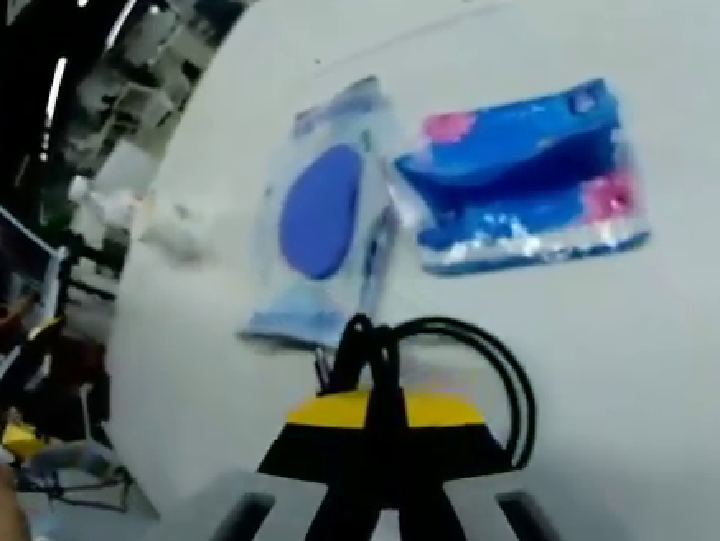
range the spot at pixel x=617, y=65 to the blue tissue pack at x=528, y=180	118 millimeters
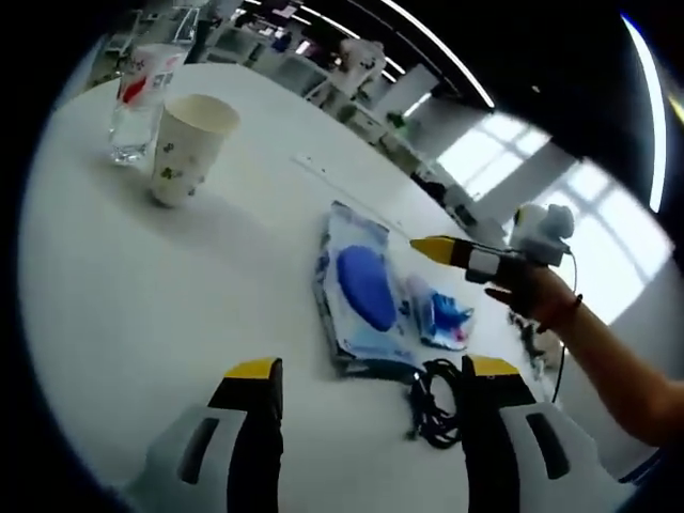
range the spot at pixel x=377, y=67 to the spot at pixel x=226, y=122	2523 millimeters
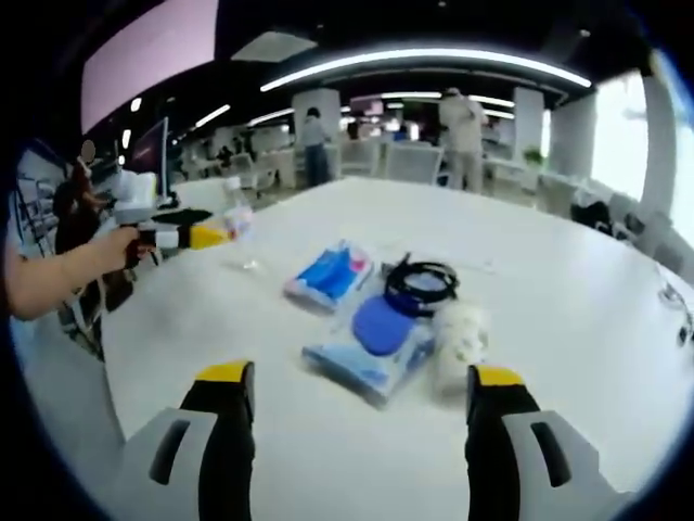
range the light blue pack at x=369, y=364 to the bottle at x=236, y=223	320 millimeters
